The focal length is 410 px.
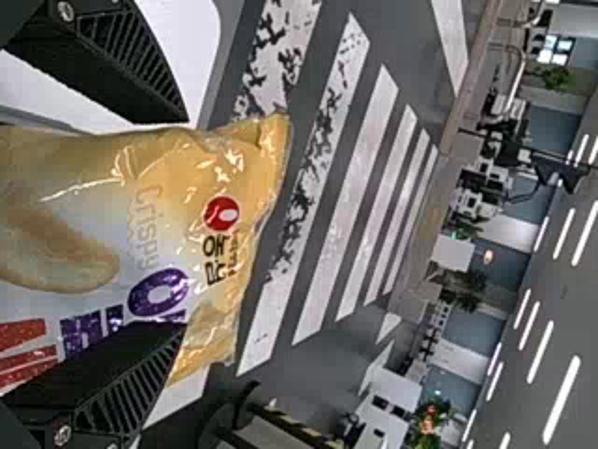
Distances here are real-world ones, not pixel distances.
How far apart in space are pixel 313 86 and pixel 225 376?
1719 millimetres

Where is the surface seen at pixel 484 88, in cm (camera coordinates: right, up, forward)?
(326.9, 238.7, 685.5)

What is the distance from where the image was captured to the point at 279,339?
2921mm

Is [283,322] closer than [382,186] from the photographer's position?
Yes

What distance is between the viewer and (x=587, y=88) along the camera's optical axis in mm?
11912

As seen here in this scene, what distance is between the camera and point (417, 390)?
22.756 ft

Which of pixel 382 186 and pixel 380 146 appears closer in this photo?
pixel 380 146

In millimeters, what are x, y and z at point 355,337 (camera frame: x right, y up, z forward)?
(724, -1422, 5061)

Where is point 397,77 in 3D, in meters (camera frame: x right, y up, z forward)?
(0.808, 1.206, 3.262)

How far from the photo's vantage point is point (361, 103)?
281.3cm

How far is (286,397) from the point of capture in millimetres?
3509

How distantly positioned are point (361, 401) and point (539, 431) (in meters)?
2.79

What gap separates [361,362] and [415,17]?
4639mm

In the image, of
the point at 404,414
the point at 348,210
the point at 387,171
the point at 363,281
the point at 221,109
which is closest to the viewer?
the point at 221,109

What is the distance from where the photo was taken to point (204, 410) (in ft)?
7.58

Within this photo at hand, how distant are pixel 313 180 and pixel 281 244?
1.471 feet

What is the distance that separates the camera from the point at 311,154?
2423 mm

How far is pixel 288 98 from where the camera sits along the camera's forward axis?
2.01 metres

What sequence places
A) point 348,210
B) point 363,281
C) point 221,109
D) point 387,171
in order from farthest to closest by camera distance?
1. point 363,281
2. point 387,171
3. point 348,210
4. point 221,109

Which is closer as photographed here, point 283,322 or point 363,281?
point 283,322

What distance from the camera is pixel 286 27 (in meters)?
1.81

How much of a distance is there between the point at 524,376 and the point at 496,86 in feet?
20.29

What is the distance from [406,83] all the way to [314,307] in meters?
2.12
